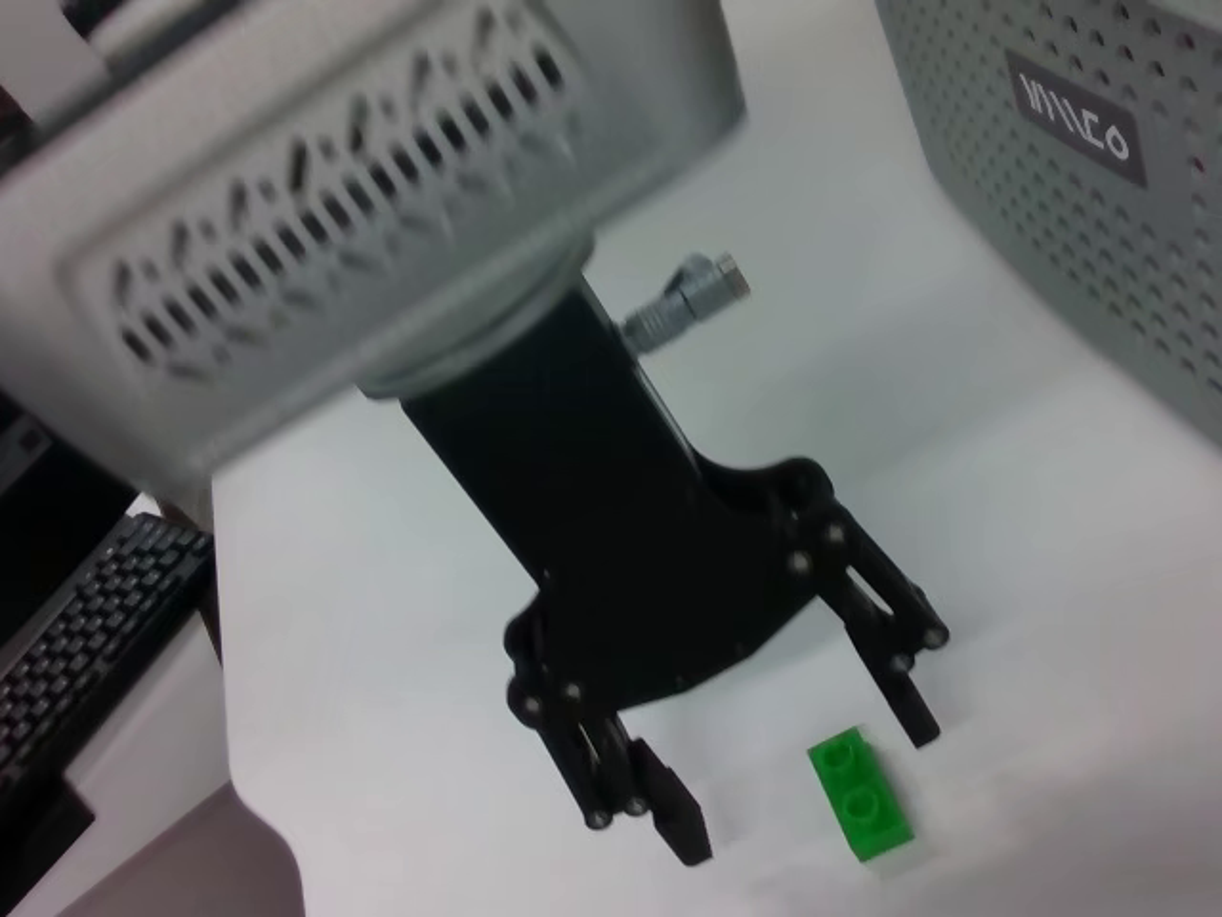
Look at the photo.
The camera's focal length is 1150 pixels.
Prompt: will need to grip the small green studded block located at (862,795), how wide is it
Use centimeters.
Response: 1.6 centimeters

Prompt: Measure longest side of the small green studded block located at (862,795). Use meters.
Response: 0.032 meters

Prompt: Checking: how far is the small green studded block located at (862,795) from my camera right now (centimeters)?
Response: 30.5 centimeters

